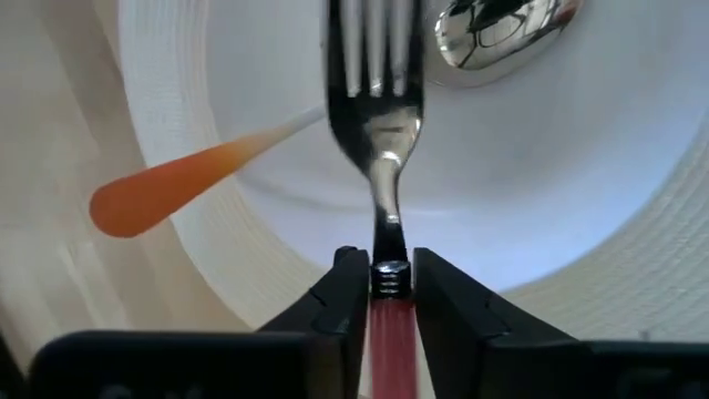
[request] In the gripper's own coordinates, how far up or down is the thin red utensil at [392, 319] from its approach axis?
[reply] Down by 0.2 inches
[request] Given the gripper's current pointing direction, how far ahead of the fingertips is the orange-tipped handle at [134, 203]?
[reply] 0.7 inches
[request] Need depth of the thin red utensil at [392, 319] from the camera.
[reply] 3.7 inches
[request] Is the arm lined up on the orange-tipped handle at [134, 203], give or take 2 inches? Answer yes or no.
[reply] No
[request] What lateral offset do the fingertips have to make up to be aligned with the metal fork at [374, 114]?
[reply] Left by 0.2 inches
[request] Approach-axis distance from fingertips to the metal fork at [374, 114], please.
[reply] 0.8 inches
[request] how much to move the arm left or right and up or down so it lines up with the shiny metal spoon at [489, 34]
[reply] Right by 1.7 inches, then up by 2.8 inches
[request] Along the direction of approach, how far does the shiny metal spoon at [489, 34] lie ahead of the tips?
[reply] 2.6 inches
